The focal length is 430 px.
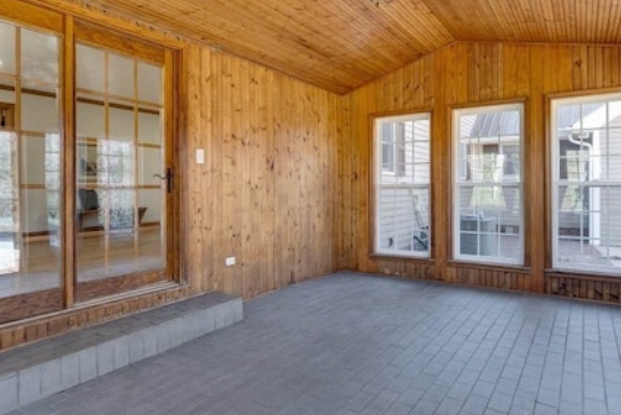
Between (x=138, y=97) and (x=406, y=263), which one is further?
(x=406, y=263)

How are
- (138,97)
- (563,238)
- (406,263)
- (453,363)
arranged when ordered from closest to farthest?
(453,363)
(138,97)
(563,238)
(406,263)

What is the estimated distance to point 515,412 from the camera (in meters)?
2.46

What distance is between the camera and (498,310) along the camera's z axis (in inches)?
171

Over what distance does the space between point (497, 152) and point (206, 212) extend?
3.54 metres

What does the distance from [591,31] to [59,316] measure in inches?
212

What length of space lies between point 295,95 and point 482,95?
91.0 inches

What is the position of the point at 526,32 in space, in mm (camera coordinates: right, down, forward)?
(2335, -1893, 4555)

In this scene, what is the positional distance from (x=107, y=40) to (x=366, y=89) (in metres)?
3.58

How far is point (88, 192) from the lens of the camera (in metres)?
3.46

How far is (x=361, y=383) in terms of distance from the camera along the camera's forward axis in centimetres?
280

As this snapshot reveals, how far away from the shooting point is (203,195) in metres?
4.32

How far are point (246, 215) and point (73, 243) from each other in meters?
1.89

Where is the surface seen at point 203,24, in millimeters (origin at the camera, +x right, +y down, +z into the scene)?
(-975, -1679, 3828)

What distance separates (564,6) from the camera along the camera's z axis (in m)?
3.75

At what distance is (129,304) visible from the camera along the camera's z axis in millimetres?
3665

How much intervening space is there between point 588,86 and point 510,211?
5.20 feet

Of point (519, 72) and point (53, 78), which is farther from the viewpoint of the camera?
point (519, 72)

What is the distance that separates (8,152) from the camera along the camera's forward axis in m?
2.99

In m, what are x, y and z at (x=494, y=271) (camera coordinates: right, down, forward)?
(2.20, 0.75, 5.20)

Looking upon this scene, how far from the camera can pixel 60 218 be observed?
3.25 m

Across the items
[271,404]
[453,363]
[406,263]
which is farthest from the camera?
[406,263]

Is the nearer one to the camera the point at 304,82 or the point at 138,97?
the point at 138,97
